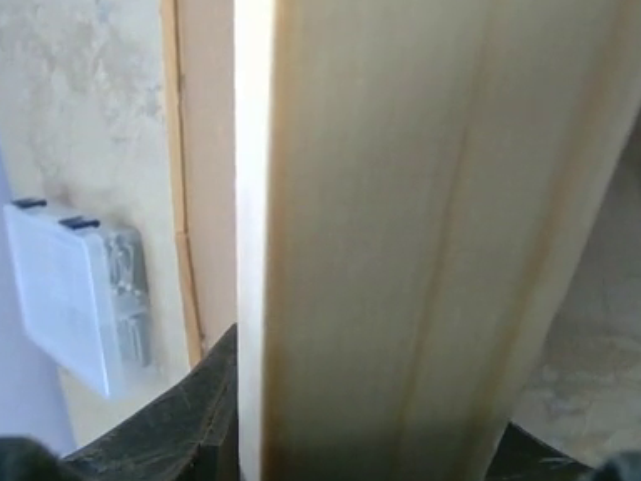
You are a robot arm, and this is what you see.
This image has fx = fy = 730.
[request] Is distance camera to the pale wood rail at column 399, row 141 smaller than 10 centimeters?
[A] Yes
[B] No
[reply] [A]
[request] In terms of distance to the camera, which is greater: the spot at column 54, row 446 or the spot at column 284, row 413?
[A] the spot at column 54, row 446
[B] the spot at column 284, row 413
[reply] [A]
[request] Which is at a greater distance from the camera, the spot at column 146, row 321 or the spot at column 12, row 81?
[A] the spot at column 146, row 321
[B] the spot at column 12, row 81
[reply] [B]
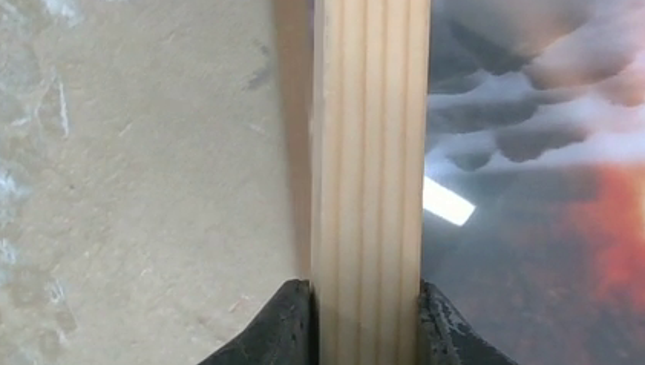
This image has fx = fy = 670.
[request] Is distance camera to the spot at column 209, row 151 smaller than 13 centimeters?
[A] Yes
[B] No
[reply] [B]
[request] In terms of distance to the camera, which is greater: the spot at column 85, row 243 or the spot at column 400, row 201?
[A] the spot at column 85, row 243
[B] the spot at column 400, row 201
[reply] [A]
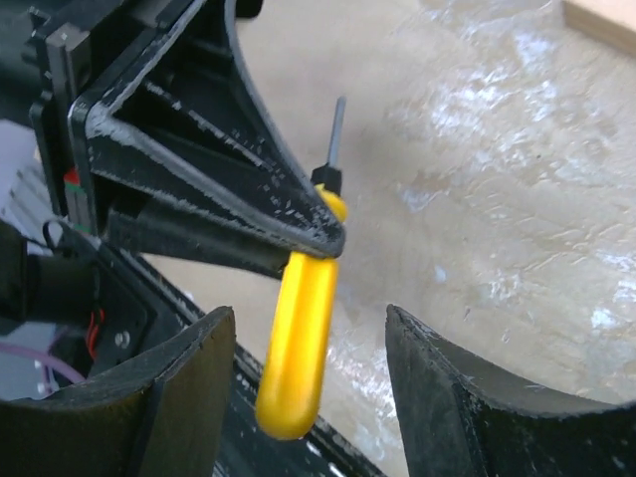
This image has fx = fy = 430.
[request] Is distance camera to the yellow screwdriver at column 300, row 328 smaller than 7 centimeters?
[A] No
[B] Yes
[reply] [A]
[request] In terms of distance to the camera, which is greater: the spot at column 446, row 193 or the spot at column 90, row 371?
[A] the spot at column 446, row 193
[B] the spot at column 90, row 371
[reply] [B]
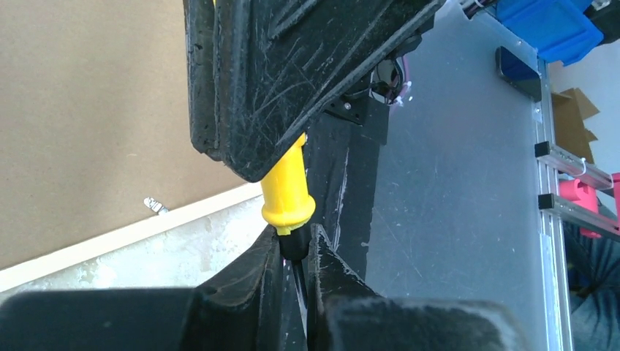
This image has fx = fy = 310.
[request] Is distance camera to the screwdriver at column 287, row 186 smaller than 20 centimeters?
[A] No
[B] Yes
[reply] [B]
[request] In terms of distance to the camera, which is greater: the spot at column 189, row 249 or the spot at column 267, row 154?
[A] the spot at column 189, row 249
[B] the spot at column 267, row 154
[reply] [A]
